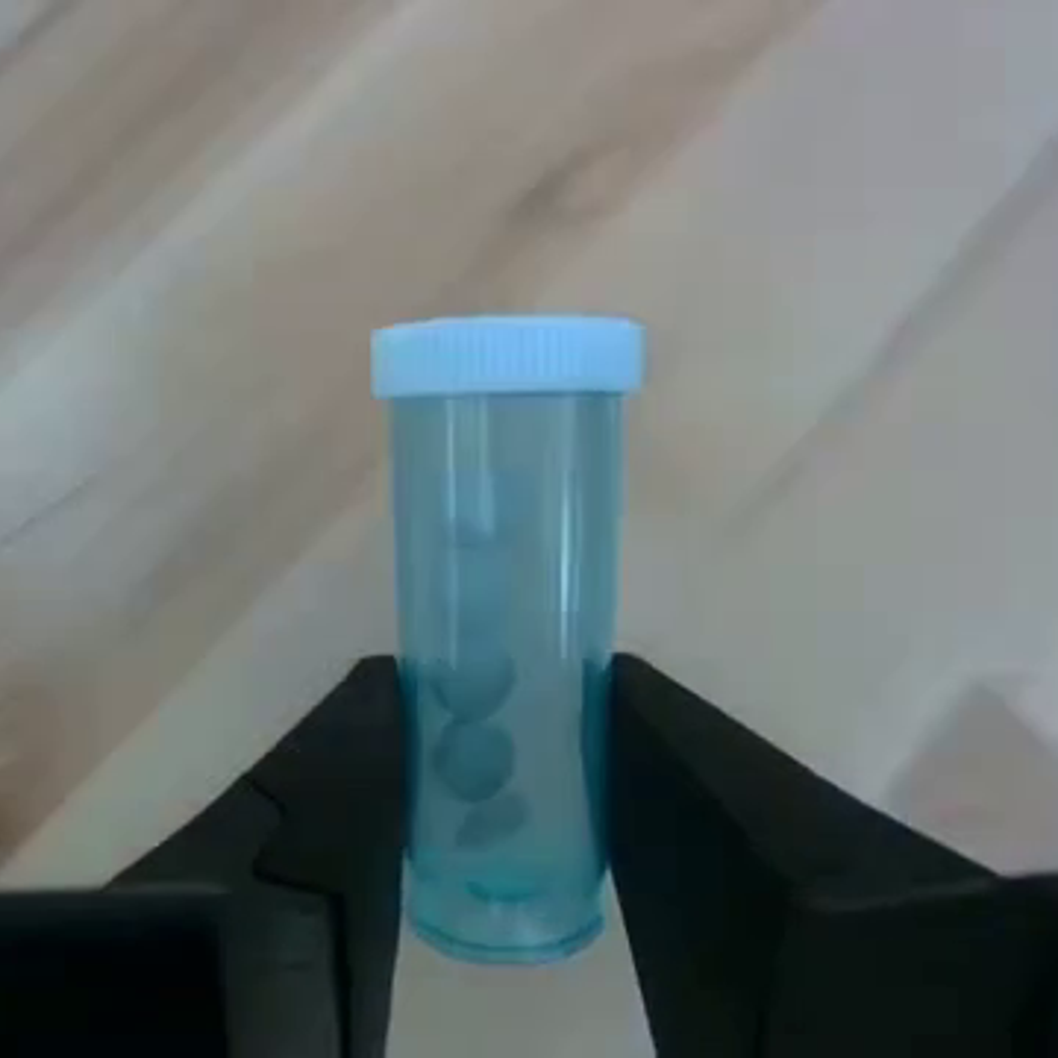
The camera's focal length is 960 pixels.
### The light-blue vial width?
Looks like 21 millimetres.

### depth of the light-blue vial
It's about 85 millimetres away.

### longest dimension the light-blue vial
61 millimetres, roughly.

